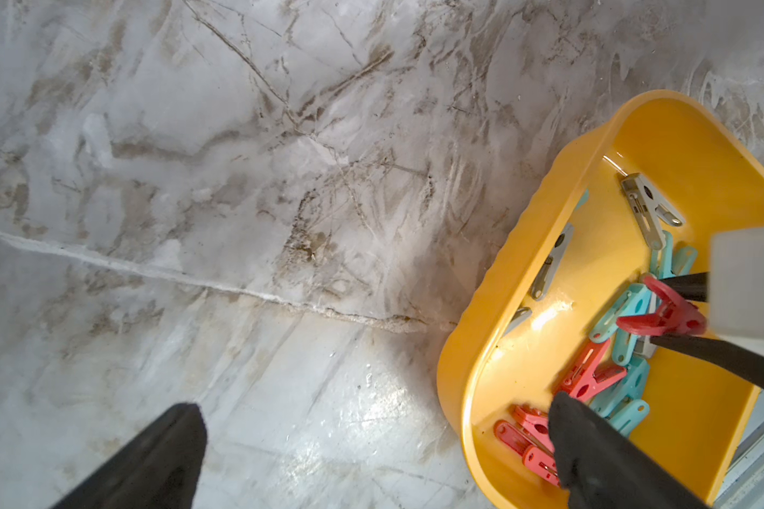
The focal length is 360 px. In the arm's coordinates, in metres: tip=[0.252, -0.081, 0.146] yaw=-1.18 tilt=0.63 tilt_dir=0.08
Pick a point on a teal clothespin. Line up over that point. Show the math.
Teal clothespin: at (629, 390)
Where the gripper would land: (331, 325)
Error right in the picture ~ 0.209 m
Error up in the picture ~ -0.049 m
Picture right, in the arm's axes = (cos(yaw), sin(yaw)) = (cos(-1.18), sin(-1.18)) = (0.381, -0.925)
Picture up, in the arm's axes = (-sin(yaw), cos(yaw)) = (0.925, 0.381)
Move = error right * picture right + error up * picture up = 0.209 * (0.381, -0.925) + (-0.049) * (0.925, 0.381) = (0.034, -0.212) m
Target = tip + move = (0.252, -0.081) + (0.034, -0.212) = (0.286, -0.293) m
Distance to move = sqrt(0.034**2 + (-0.212)**2) = 0.215 m
Lined up before moving (within 0.02 m)? 0.215 >= 0.02, so no
